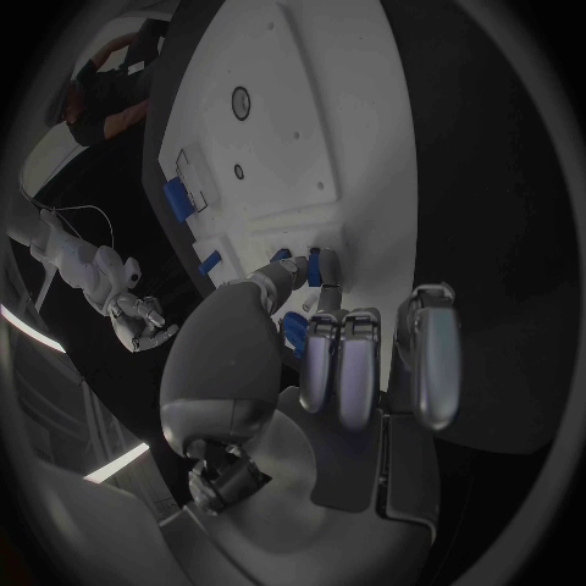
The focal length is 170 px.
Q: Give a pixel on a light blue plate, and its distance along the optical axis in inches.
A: This image doesn't seem to have a light blue plate in it.
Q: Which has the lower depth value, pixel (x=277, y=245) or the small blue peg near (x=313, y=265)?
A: It looks like the small blue peg near (x=313, y=265) is nearer.
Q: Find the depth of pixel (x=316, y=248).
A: I'd estimate 5.1 inches.
